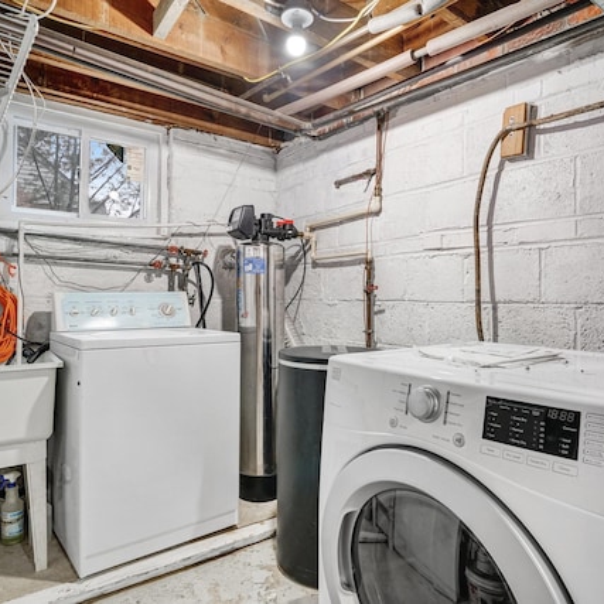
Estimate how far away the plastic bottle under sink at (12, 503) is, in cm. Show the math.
Edges: (12, 470), (11, 545)
True span: about 31.6 cm
Span in pixels = sqrt((12 - 11)^2 + (545 - 470)^2) = 75 px
Focal length: about 440 px
Distance from the camera = focal length * true span / span in pixels = 440 * 31.6 / 75 = 185.4 cm
